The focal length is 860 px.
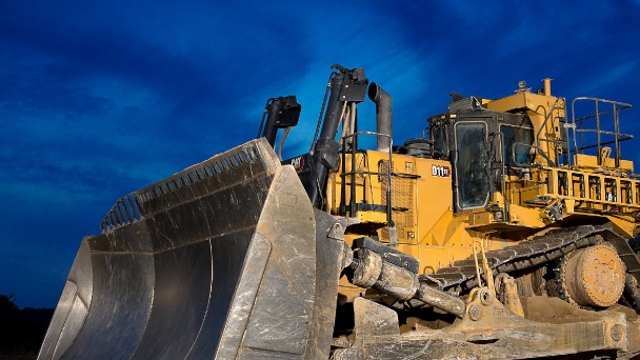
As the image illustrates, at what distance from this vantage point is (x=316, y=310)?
6.87 metres

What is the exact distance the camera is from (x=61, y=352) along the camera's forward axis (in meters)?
9.33

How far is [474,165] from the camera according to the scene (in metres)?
10.4

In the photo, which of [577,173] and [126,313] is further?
[577,173]

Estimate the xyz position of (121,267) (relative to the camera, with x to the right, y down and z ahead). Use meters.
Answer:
(-2.16, 0.96, 9.34)

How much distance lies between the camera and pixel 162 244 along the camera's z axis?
8.74m

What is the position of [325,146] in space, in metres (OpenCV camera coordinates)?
(0.06, -0.37, 9.56)

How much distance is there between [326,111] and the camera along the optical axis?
9.90 metres

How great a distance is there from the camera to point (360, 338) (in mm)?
7564

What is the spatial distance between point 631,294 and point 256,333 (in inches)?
249

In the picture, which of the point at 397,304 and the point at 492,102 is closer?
the point at 397,304

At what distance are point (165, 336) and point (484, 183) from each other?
4318 millimetres

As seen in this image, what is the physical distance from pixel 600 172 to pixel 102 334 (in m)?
6.39

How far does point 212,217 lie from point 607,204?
217 inches

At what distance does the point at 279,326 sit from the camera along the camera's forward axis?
6.57 m

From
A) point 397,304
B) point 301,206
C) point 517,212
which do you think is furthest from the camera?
point 517,212

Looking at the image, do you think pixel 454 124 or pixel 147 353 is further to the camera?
pixel 454 124

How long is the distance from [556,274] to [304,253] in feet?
15.2

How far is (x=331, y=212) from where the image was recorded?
9576 mm

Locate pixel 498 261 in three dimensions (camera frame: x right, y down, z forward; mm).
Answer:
(1940, 887, 9311)

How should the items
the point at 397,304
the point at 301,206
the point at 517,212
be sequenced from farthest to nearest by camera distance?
the point at 517,212
the point at 397,304
the point at 301,206

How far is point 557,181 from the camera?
406 inches

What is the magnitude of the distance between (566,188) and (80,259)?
5840mm
